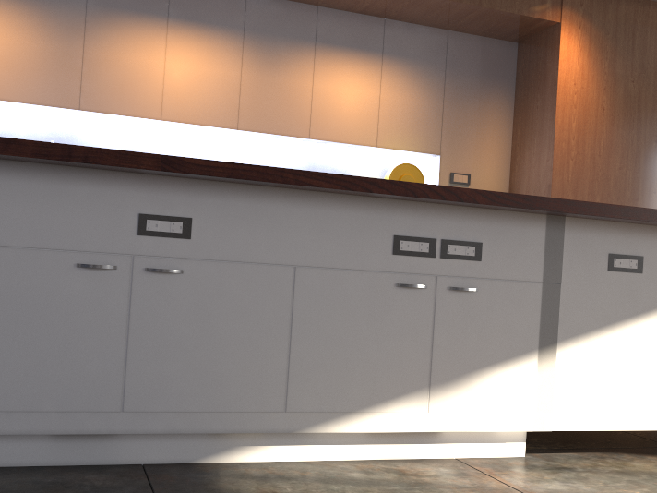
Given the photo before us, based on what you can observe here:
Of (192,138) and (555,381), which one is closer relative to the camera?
(555,381)

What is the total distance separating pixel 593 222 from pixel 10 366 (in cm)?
209

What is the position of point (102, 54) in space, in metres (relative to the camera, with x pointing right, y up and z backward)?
(-1.38, 1.18, -5.11)

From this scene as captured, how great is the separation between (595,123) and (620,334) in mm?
2814

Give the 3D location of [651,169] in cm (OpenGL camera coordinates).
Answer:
(228, 54, -569)

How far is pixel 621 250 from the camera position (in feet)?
10.2

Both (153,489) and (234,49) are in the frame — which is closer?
(153,489)

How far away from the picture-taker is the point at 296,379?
270cm

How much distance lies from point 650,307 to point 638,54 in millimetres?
3115

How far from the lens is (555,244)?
3.01 m

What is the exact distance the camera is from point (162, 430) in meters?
2.57

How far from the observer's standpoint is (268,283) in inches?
105

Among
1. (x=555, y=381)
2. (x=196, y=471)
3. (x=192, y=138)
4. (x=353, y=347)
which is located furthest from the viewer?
(x=192, y=138)

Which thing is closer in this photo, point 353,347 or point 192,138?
point 353,347

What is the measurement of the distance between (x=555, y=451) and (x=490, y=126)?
3.25 metres

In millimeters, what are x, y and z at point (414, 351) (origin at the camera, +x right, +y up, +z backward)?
(301, -365, -2830)

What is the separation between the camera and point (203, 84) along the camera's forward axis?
5.29 m

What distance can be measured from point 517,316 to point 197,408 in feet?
3.90

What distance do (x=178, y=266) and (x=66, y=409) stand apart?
1.77 ft

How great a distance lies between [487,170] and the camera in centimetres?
592

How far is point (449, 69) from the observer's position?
5.83 meters

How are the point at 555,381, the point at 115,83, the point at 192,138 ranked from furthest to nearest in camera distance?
the point at 192,138 → the point at 115,83 → the point at 555,381

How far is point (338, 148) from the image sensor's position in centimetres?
581
